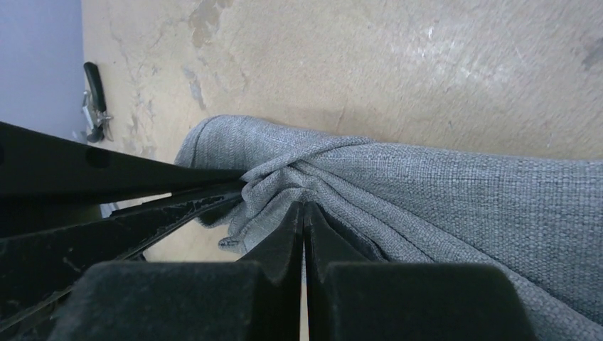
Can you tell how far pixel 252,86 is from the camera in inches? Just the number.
7.1
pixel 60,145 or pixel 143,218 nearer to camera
pixel 60,145
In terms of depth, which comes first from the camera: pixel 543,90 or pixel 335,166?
pixel 543,90
